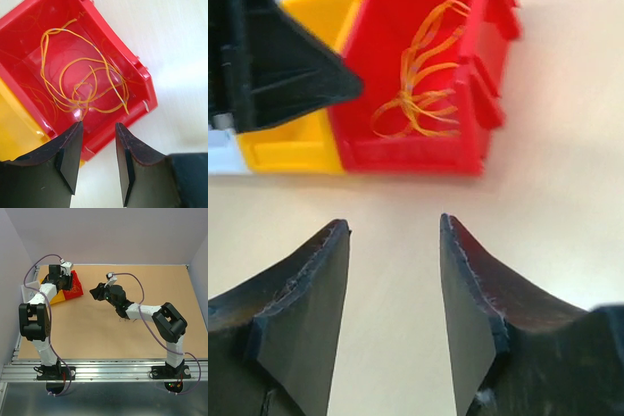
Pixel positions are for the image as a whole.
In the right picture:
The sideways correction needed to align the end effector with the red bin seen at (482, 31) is 5.8 cm right.
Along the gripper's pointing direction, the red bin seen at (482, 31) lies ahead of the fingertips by 19.8 cm.
